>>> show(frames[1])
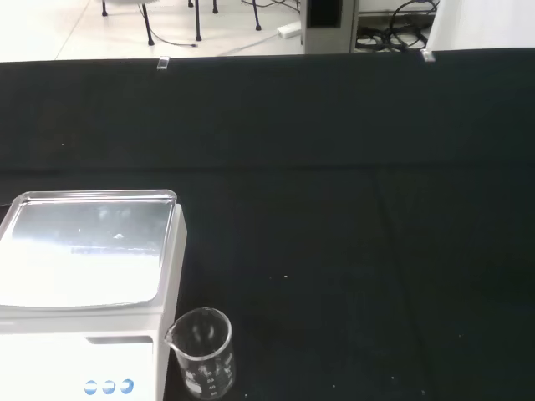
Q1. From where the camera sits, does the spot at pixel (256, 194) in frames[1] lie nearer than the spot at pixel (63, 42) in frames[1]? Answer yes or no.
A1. Yes.

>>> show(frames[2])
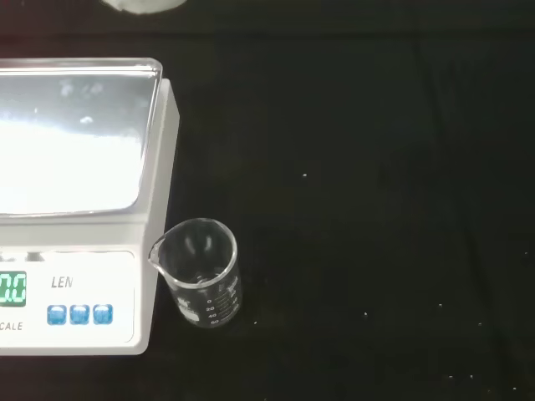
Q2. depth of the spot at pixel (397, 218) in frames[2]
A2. 0.434 metres.

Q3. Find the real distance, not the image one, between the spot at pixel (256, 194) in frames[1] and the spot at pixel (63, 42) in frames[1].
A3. 2.206 metres.

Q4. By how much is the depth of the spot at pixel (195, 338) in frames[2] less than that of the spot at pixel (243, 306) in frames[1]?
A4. 0.179 metres.

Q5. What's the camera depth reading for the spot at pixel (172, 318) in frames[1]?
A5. 0.533 metres.

